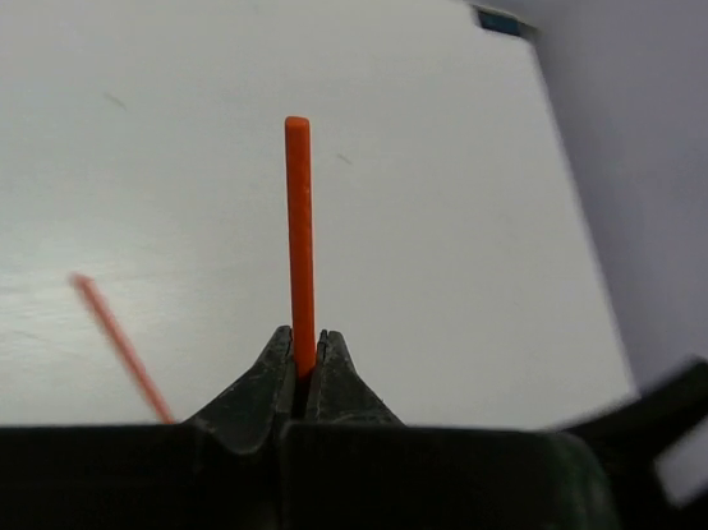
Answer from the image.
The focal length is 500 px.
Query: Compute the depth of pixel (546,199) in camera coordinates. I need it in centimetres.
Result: 66.1 cm
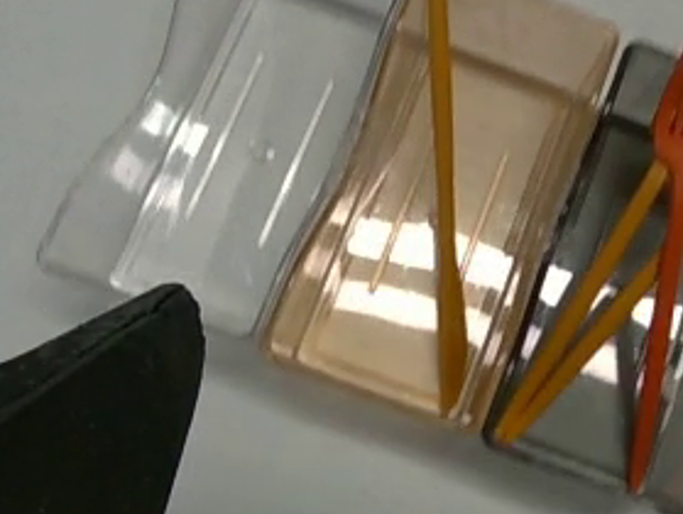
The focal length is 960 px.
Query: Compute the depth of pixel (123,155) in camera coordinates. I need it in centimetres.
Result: 41.4 cm
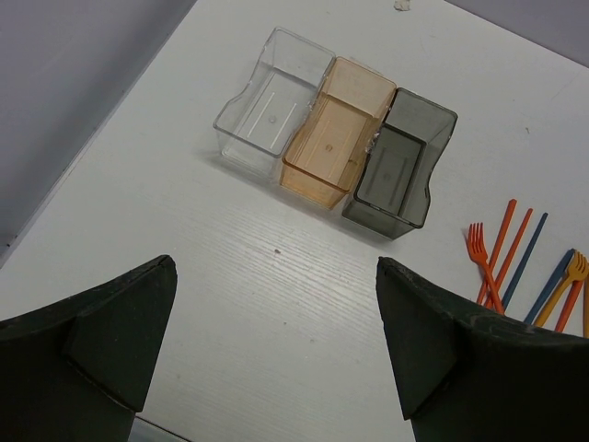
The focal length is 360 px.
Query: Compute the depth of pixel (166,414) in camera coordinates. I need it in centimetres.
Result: 35.2 cm
